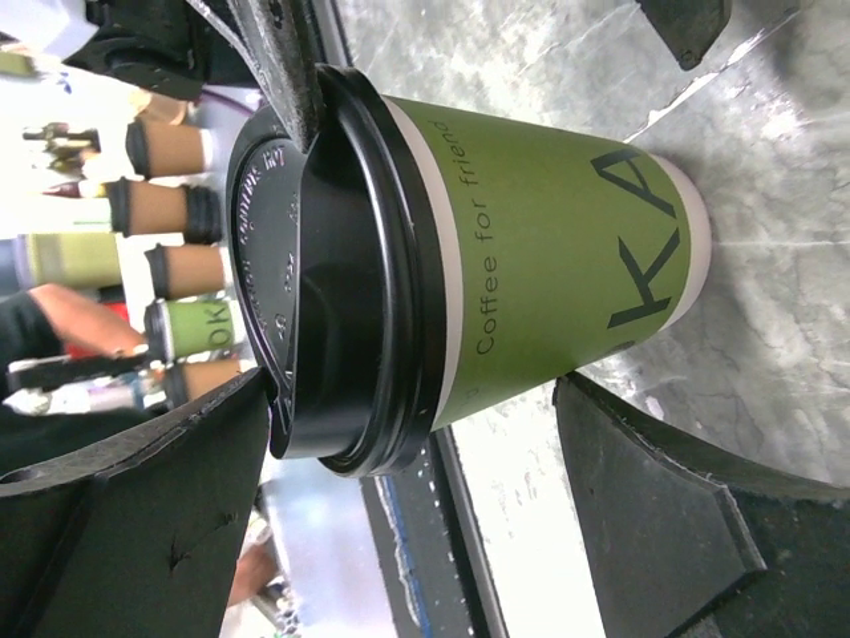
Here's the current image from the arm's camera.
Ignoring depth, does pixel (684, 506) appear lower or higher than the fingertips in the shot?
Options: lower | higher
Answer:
lower
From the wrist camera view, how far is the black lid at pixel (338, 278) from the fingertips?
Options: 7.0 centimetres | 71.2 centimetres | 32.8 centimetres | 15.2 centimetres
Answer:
7.0 centimetres
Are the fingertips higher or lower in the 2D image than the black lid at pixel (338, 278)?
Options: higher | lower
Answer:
lower
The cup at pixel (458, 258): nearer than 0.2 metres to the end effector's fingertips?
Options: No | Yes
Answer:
Yes
